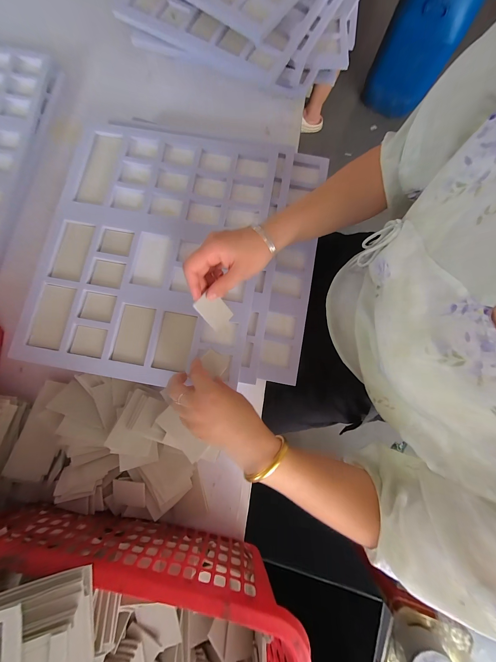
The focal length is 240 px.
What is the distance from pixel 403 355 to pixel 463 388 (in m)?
0.055

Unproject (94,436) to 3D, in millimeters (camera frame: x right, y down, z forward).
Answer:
(-233, 160, 362)

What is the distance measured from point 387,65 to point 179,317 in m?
1.629

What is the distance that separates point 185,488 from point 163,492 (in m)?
0.034

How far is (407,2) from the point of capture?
0.939 metres

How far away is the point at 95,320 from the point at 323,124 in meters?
1.638

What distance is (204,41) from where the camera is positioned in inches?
17.47

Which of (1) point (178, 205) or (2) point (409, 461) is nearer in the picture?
(2) point (409, 461)

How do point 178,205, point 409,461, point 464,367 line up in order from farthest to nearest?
point 178,205, point 409,461, point 464,367

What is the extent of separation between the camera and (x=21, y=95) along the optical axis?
0.480 m

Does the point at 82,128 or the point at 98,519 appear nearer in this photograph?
the point at 98,519

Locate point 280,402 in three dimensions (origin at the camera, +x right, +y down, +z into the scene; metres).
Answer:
(0.065, 0.140, 0.469)

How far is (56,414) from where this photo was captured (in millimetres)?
355

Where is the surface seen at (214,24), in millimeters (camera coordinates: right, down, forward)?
(-61, -558, 435)

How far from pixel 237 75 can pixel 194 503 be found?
791 mm

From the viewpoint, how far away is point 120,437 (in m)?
0.345

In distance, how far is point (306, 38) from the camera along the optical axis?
0.456 meters

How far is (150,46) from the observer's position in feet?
1.550

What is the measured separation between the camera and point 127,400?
0.373m

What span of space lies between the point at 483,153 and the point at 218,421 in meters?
0.330

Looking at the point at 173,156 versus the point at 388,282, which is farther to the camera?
the point at 173,156

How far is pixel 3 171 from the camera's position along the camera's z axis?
0.460 meters

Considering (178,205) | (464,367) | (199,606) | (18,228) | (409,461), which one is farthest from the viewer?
(18,228)
